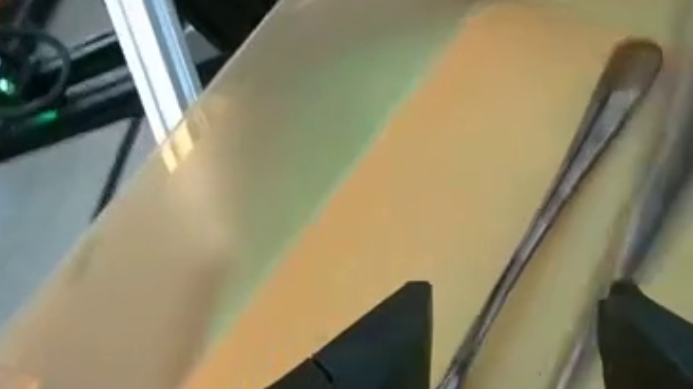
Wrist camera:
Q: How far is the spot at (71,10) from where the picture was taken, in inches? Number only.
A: 113.7
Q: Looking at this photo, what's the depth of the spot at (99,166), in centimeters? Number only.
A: 209.5
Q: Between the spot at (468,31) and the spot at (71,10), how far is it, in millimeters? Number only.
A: 2971
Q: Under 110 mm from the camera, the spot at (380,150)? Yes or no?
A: no
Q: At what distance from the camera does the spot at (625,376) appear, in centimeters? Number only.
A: 8.4
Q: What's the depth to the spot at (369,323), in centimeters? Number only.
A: 8.6
